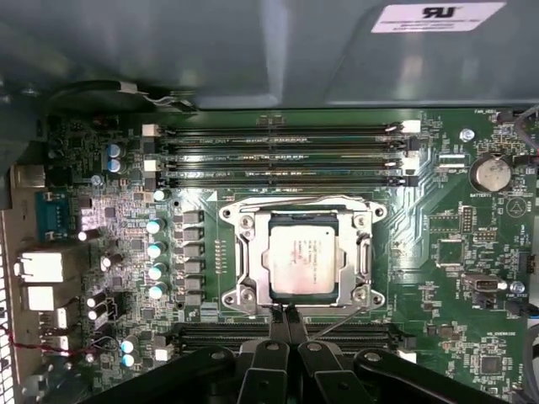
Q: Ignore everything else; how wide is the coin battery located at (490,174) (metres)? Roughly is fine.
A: Roughly 0.02 metres.
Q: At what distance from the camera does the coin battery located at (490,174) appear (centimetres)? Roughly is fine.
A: Depth: 20 centimetres.
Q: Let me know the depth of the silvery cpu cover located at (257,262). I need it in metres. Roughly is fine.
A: That's 0.20 metres.
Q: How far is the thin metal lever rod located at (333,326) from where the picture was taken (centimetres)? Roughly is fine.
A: Roughly 20 centimetres.
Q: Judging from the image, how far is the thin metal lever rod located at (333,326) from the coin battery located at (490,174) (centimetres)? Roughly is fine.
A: 13 centimetres or so.
